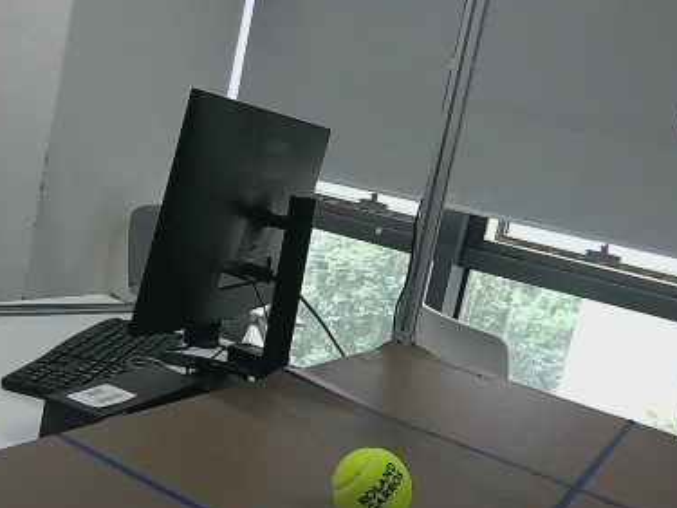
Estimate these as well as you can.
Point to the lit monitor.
There isn't a lit monitor in this view.

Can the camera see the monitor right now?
Yes

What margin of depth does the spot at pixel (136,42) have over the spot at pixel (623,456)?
Around 4.5 ft

